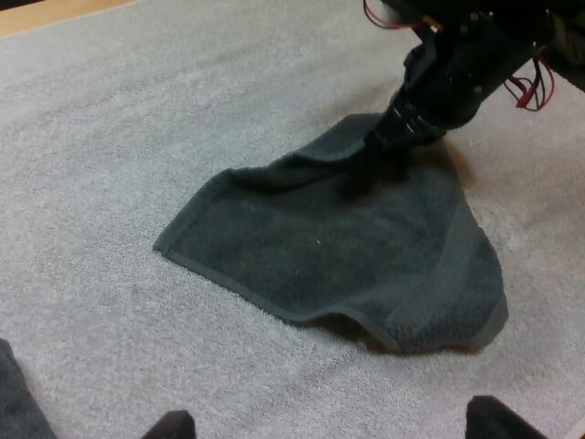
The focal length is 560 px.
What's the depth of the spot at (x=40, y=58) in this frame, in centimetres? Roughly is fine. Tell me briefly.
Measured from the camera, the spot at (x=40, y=58) is 48 cm away.
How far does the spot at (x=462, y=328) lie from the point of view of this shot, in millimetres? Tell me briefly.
The z-distance from the camera to the spot at (x=462, y=328) is 380 mm.
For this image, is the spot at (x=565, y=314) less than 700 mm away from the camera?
Yes.
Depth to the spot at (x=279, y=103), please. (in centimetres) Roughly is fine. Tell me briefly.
The estimated depth of the spot at (x=279, y=103) from the camera is 52 cm.
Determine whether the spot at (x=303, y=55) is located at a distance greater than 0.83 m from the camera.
No.
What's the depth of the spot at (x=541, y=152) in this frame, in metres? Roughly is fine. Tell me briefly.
The spot at (x=541, y=152) is at a depth of 0.54 m.
